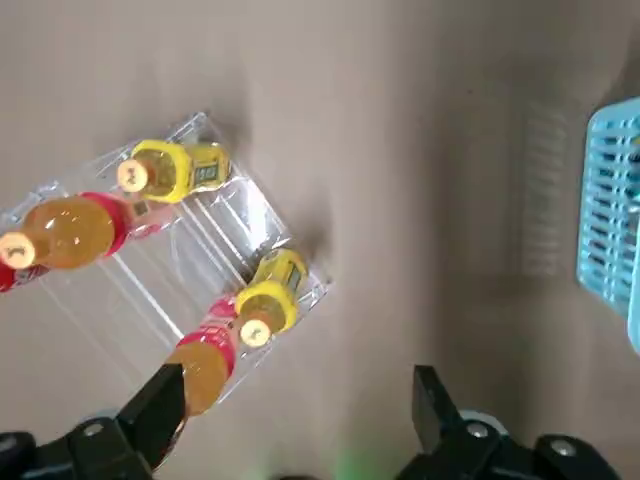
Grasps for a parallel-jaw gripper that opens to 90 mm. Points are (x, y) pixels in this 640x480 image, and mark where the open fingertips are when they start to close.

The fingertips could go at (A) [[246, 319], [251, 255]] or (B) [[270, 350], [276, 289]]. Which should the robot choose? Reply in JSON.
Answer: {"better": "B", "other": "finger_hits_object"}

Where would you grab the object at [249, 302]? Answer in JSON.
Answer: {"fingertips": [[223, 308], [299, 317]]}

